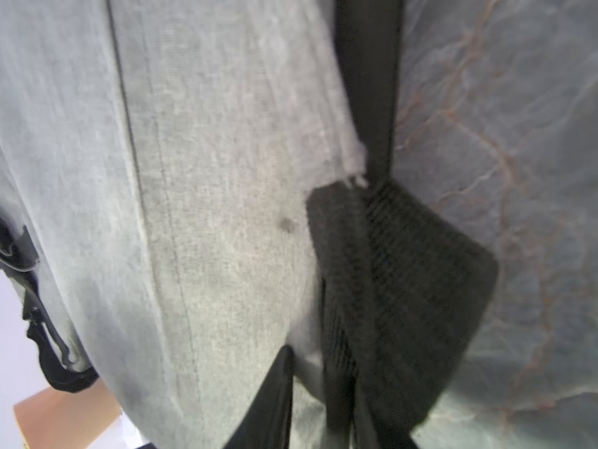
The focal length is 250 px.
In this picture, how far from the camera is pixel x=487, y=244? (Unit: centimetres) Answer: About 6.3 cm.
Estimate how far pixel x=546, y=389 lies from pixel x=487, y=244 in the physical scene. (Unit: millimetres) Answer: About 40 mm.
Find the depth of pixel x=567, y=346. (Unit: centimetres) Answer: About 5.8 cm.
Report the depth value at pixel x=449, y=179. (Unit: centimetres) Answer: About 6.4 cm.
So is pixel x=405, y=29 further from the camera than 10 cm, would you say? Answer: No.
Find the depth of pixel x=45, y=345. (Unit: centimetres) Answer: About 32.9 cm.
